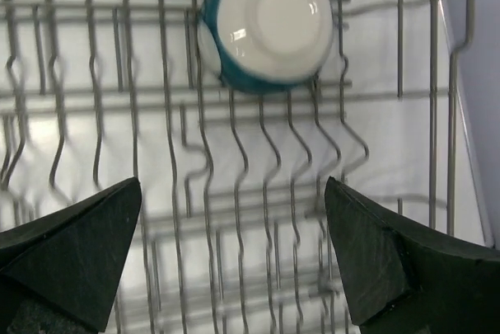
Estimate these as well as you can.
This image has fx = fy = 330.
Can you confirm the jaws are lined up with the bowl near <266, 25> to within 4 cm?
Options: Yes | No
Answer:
Yes
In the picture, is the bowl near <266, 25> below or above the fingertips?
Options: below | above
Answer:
above
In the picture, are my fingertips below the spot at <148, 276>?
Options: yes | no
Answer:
no
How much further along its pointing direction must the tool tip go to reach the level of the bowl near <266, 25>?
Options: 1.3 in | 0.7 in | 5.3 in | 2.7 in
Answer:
5.3 in
